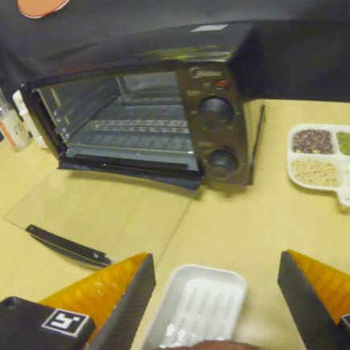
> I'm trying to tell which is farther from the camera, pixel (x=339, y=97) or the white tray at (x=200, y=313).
The more distant is pixel (x=339, y=97).
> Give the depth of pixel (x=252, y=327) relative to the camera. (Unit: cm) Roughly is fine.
The depth is 20 cm.
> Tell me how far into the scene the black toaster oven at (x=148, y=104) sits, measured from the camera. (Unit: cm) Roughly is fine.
It's about 51 cm away.
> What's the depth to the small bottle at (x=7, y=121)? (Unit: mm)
535 mm.
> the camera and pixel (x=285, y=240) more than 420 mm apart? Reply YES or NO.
NO
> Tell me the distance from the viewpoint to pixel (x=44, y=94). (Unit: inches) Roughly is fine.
Maybe 15 in.
